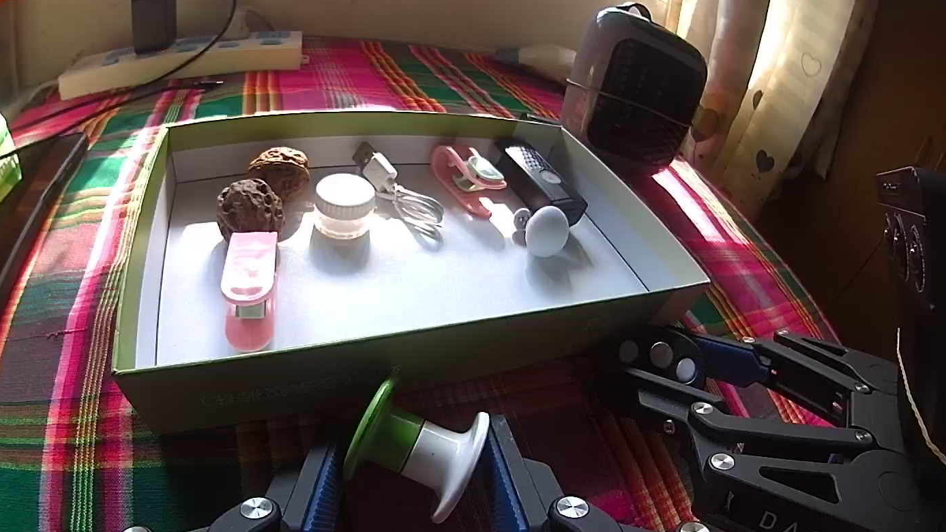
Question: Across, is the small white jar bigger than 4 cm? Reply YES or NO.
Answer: NO

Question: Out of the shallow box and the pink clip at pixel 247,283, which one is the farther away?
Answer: the shallow box

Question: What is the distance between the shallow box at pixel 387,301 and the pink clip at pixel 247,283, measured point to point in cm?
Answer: 6.0 cm

